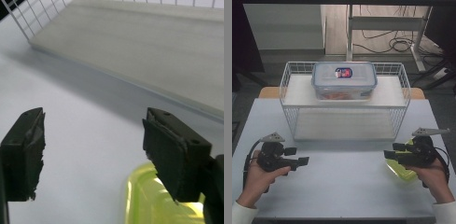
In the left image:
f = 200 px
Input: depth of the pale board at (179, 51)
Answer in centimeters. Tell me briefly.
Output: The pale board at (179, 51) sits 27.8 centimeters from the camera.
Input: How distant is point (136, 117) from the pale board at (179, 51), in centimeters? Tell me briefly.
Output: The pale board at (179, 51) and point (136, 117) sit about 10.3 centimeters from each other.
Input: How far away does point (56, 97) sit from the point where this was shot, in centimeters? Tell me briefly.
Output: Point (56, 97) lies at roughly 30.6 centimeters from the camera.
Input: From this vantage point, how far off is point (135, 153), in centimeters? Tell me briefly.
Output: In this image, the depth of point (135, 153) is roughly 22.8 centimeters.
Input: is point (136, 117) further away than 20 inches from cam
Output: no
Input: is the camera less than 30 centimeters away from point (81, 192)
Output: yes
